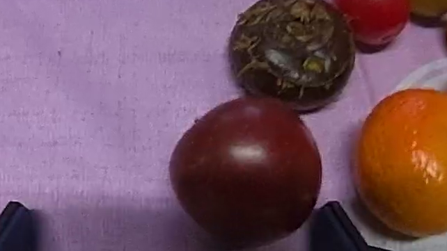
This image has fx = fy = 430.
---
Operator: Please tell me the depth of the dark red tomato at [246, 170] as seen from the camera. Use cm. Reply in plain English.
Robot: Its depth is about 9.2 centimetres.
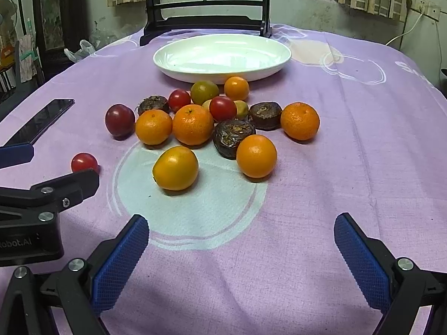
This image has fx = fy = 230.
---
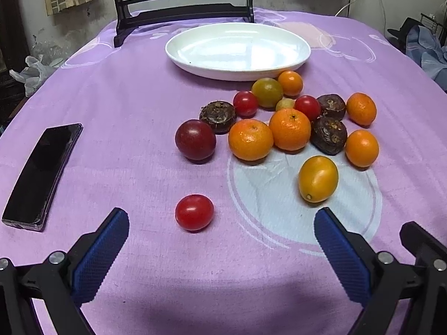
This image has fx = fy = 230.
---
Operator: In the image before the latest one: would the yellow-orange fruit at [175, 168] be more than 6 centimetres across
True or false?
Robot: False
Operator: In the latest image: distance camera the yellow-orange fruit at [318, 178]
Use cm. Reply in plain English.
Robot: Roughly 16.9 centimetres from the viewpoint.
